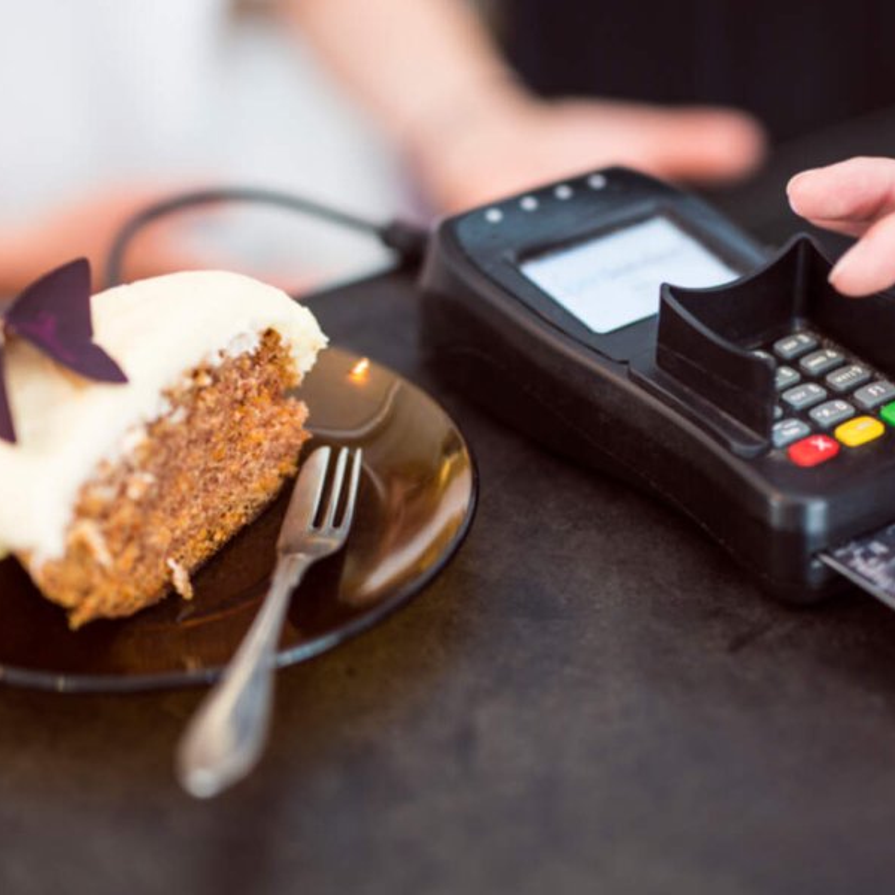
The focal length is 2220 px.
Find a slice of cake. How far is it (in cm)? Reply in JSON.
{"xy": [127, 442], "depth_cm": 55.2}
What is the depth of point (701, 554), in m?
0.60
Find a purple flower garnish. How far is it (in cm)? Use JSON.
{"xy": [30, 321], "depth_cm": 55.9}
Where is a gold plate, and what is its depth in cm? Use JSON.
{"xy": [224, 586], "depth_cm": 57.9}
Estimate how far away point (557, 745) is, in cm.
53.8
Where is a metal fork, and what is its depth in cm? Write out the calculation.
Location: (254, 663)
Edge pixels: (197, 797), (343, 448)
Span in the image = √((343 − 197)² + (797 − 448)²) = 378 px
Physical span ≈ 8.7 cm
Distance from the camera = focal length × physical span / span in the image = 2220 × 8.7 / 378 = 51.1 cm
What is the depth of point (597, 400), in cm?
60.8
